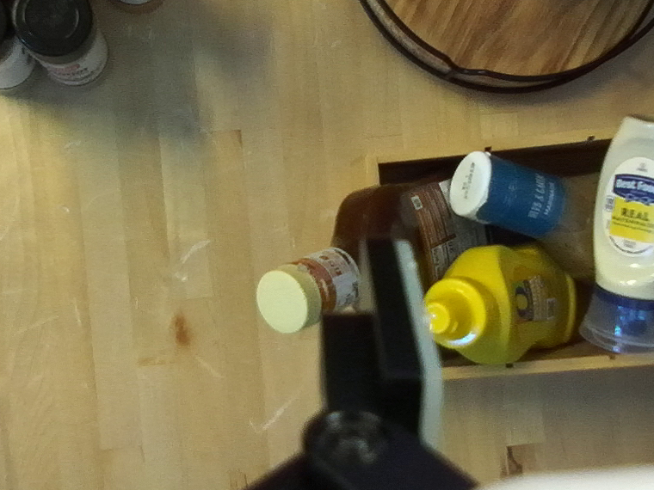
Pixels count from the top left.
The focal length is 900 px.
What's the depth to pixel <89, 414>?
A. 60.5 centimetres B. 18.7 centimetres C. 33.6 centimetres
A. 60.5 centimetres
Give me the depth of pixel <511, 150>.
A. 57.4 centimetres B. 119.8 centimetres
A. 57.4 centimetres
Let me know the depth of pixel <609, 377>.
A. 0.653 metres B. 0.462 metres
A. 0.653 metres
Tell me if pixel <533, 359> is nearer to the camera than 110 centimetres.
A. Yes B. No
A. Yes
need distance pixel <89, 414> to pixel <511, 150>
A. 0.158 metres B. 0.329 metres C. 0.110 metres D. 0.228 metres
B. 0.329 metres
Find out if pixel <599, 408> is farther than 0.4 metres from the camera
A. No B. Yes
B. Yes
